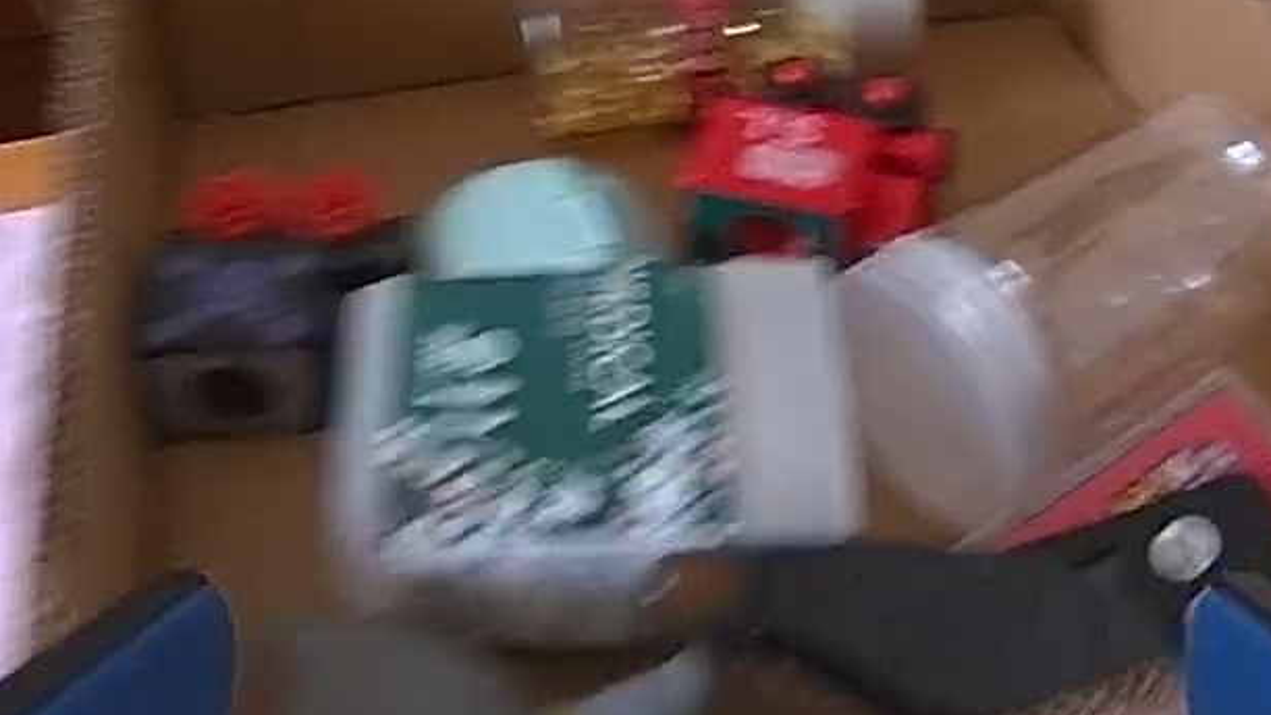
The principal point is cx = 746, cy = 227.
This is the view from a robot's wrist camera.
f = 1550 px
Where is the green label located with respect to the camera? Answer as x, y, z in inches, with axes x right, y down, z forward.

(-1.0, 1.2, 9.9)

